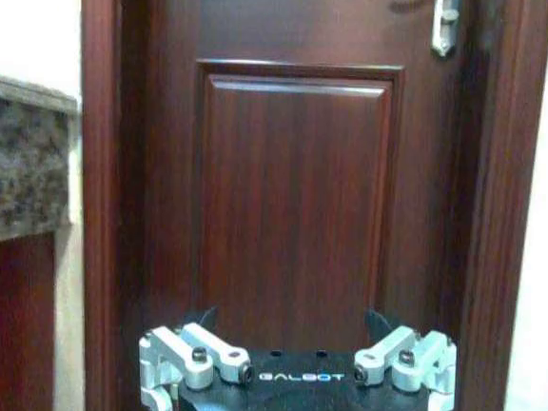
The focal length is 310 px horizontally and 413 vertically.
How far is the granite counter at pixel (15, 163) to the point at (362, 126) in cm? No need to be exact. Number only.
63

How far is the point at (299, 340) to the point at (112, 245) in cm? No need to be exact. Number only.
43

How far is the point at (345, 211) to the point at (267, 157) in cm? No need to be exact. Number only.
19

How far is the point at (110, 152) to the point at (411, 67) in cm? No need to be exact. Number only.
62

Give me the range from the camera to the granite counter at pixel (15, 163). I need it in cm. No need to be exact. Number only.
52

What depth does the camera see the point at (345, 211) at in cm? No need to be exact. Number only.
66

